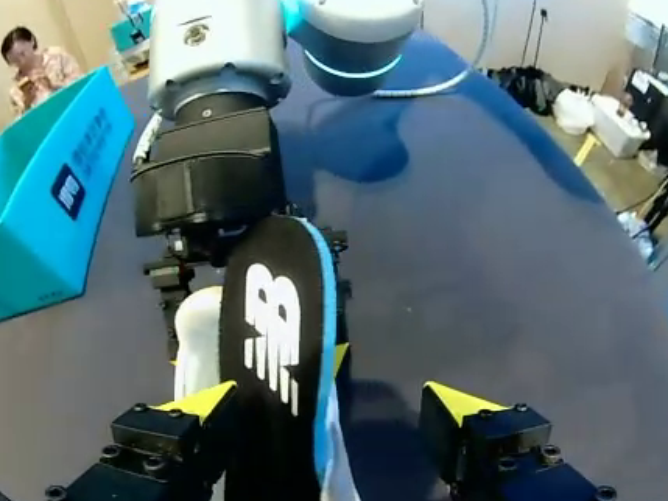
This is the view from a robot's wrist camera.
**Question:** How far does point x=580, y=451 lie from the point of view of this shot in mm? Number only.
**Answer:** 170

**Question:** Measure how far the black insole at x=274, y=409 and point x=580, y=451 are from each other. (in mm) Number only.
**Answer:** 247

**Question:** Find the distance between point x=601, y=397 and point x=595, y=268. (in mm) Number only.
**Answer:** 136

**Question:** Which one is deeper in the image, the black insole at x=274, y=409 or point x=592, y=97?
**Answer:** point x=592, y=97

